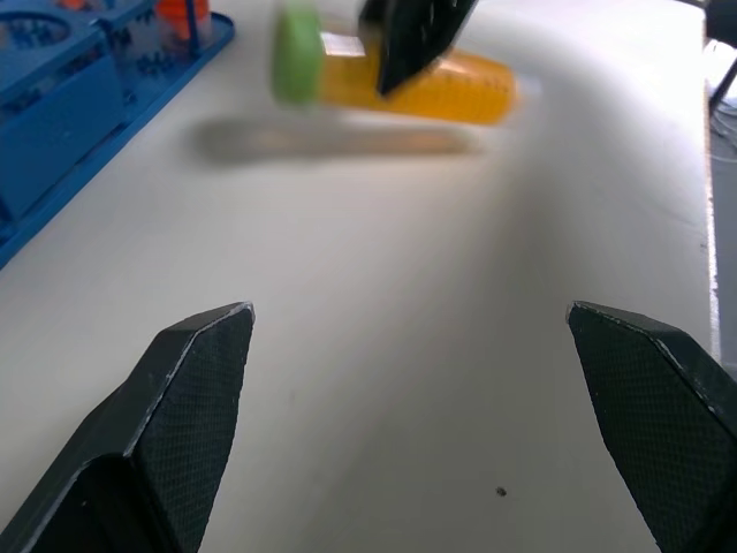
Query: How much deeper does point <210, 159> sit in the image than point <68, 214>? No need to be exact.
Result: Approximately 3 centimetres.
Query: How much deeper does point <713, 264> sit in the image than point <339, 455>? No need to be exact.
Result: Approximately 8 centimetres.
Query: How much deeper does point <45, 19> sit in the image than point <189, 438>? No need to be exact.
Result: Approximately 9 centimetres.
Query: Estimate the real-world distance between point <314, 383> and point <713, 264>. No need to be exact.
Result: Approximately 18 centimetres.
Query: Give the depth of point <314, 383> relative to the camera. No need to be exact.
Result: Approximately 13 centimetres.
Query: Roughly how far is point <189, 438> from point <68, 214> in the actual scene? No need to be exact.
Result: Approximately 13 centimetres.
